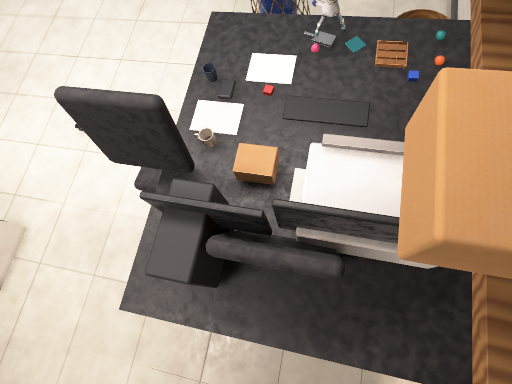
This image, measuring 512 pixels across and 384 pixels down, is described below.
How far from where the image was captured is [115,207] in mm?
2558

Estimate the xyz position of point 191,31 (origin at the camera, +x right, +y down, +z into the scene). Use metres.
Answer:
(-0.634, -1.578, 3.068)

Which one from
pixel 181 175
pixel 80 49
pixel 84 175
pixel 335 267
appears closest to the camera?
pixel 335 267

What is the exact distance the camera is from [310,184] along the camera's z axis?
1287 mm

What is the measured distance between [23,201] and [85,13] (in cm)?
212.2

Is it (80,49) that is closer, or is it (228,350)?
(228,350)

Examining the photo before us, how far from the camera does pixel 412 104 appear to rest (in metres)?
1.640

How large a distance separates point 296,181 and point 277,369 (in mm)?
1276

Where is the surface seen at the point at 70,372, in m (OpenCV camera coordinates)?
(-1.301, 1.266, 2.189)

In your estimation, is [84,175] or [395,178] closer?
[395,178]

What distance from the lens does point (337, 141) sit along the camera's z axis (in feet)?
4.246

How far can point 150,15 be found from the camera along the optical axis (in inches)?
126.74

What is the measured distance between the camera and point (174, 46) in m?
3.036

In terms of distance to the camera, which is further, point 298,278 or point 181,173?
point 181,173

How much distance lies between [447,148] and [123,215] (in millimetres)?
2479

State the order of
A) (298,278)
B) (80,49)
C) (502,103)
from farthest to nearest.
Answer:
(80,49), (298,278), (502,103)

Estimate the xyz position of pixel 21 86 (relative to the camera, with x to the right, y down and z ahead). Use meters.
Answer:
(-2.366, -1.064, 3.149)

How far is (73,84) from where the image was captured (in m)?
3.059

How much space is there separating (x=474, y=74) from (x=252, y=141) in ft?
4.131

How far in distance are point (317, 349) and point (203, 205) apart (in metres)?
0.811

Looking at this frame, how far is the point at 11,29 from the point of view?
3451 millimetres

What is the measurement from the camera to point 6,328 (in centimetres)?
235.6

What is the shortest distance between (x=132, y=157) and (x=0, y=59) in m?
2.972
